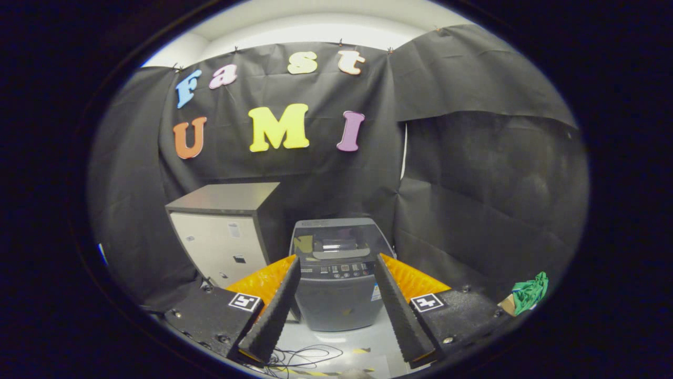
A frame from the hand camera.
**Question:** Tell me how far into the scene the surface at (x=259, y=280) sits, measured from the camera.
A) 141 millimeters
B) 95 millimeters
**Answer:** B) 95 millimeters

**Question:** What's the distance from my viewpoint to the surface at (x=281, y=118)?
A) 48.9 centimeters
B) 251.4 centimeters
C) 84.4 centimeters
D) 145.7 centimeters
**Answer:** C) 84.4 centimeters

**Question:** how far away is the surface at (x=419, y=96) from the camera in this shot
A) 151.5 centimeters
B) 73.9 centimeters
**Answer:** B) 73.9 centimeters

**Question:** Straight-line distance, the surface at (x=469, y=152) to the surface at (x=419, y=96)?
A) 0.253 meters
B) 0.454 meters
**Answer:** B) 0.454 meters

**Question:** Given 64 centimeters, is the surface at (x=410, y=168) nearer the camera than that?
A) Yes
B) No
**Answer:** B) No

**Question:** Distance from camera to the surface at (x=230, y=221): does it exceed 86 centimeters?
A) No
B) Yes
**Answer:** A) No

